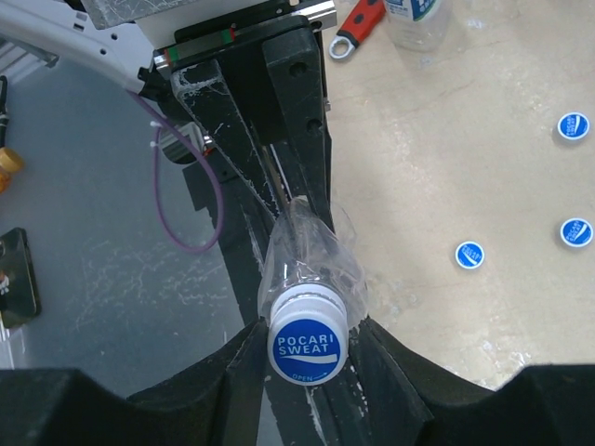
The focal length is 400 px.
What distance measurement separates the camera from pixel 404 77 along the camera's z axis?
19.04 inches

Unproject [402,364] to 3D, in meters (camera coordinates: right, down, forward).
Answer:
(0.024, 0.032, 0.090)

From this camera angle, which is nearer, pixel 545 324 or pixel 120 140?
pixel 545 324

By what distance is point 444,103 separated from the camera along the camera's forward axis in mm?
462

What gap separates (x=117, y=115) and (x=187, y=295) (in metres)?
0.306

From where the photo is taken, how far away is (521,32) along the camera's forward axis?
17.35 inches

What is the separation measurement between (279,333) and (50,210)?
2.142 ft

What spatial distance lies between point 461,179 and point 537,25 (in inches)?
7.57

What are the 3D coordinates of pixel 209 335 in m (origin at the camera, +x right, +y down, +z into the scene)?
(-0.113, 0.146, 0.525)

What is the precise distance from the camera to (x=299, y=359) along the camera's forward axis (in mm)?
139

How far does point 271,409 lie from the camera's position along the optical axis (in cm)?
48.0

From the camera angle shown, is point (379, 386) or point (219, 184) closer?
point (379, 386)

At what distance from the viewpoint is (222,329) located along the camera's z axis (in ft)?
1.704

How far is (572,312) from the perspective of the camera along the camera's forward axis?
385 mm

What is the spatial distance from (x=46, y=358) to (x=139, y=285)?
20.3cm

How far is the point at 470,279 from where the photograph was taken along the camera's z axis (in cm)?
42.5
